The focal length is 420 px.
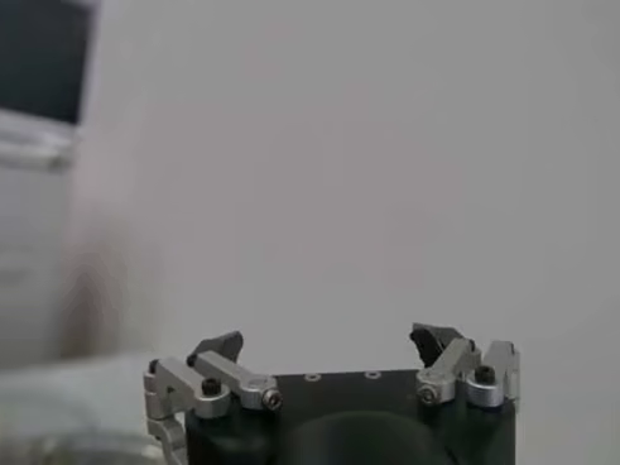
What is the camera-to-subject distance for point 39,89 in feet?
4.07

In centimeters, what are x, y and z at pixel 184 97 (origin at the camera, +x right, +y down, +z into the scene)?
(-24.3, -26.1, 80.8)

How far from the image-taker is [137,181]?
91.3 centimetres

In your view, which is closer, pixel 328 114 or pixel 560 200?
pixel 560 200

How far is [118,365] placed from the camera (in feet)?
2.71

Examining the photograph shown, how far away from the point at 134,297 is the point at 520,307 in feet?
2.52

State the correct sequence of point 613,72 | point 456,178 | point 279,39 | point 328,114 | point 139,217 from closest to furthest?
point 613,72 → point 456,178 → point 328,114 → point 279,39 → point 139,217

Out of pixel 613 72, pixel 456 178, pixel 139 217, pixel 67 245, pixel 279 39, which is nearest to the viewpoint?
pixel 613 72

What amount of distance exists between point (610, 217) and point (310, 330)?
1.134 ft

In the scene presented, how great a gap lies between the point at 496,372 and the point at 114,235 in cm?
98.2

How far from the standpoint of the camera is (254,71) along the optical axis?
26.14 inches

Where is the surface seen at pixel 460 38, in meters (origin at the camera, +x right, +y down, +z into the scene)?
(0.154, -0.199, 0.429)

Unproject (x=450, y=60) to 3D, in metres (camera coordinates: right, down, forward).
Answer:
(0.145, -0.179, 0.435)

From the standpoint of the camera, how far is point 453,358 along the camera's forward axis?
165 mm

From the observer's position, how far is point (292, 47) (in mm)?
597

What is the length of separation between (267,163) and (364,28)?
0.22m

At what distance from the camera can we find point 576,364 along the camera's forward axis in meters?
0.34

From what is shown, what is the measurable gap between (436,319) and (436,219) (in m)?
0.10

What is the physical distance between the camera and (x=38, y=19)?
122.4 centimetres

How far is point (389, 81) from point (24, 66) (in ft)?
4.04

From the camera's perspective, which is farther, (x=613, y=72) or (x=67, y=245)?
(x=67, y=245)

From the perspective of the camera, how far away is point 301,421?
0.14 metres

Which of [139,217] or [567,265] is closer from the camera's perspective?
[567,265]
